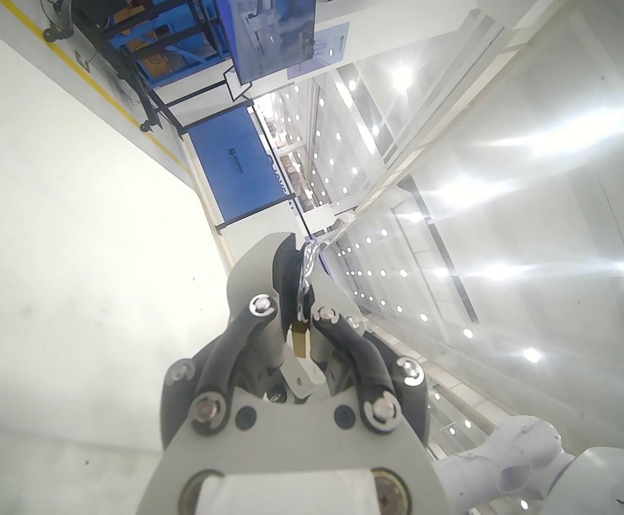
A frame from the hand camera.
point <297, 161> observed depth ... 6.40 m
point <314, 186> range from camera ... 6.65 m
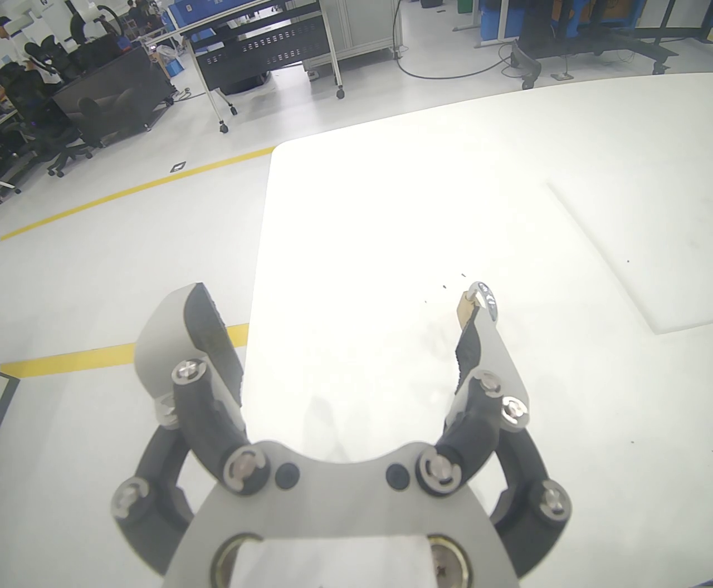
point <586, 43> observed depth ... 1.64 m
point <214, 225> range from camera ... 1.50 m
